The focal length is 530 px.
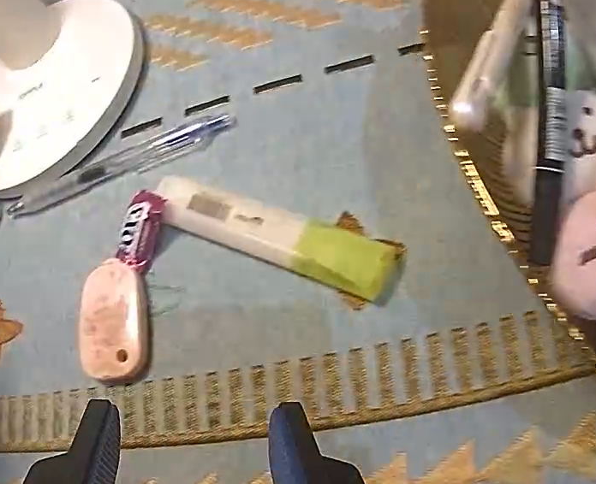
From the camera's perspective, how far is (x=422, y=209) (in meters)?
0.226

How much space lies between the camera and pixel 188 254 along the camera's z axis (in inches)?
9.71

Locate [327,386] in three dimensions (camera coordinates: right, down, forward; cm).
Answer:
(1.3, 5.8, 20.9)

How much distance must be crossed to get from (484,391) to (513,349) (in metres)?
0.020

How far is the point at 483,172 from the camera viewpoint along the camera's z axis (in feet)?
0.476

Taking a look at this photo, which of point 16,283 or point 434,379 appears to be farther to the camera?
point 16,283

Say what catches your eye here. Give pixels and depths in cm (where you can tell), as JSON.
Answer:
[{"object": "clear pen", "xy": [123, 163]}, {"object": "green-capped white tube", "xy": [278, 235], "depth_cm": 22.5}, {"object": "pink oval case", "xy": [112, 321], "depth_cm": 23.1}, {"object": "candy bar", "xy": [140, 228], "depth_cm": 23.9}, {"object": "black marker", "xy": [545, 38], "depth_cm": 14.7}, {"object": "basket", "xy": [476, 159], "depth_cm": 14.5}]

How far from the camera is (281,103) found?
265 millimetres

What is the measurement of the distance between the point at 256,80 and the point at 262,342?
14.0cm

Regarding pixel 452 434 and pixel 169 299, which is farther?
pixel 169 299

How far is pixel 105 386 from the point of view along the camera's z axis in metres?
0.232

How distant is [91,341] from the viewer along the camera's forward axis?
0.231 meters

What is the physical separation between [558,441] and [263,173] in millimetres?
178

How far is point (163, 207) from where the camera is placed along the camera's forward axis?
24.1cm

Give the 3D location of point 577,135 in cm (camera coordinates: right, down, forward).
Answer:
(9.3, -3.5, 15.4)

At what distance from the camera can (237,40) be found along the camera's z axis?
289 millimetres

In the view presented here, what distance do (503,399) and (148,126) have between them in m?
0.226

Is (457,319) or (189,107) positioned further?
(189,107)
